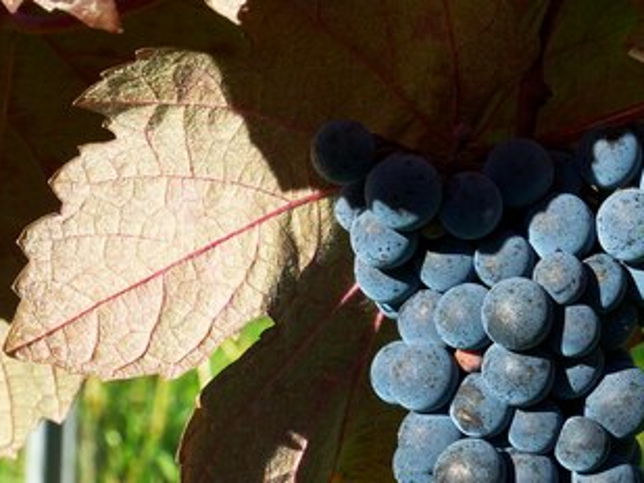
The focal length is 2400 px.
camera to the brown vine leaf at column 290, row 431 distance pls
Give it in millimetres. Roughly 537 mm.
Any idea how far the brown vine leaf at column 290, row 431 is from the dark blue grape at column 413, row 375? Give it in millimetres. Roughly 40 mm.
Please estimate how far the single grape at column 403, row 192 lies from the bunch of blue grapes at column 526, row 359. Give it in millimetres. Roughly 44 mm.
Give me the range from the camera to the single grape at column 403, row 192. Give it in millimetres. Roughly 494 mm.
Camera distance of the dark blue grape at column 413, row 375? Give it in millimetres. Roughly 511 mm.
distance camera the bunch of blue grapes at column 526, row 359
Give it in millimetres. Roughly 505 mm.
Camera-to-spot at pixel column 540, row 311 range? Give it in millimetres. Roughly 496 mm.
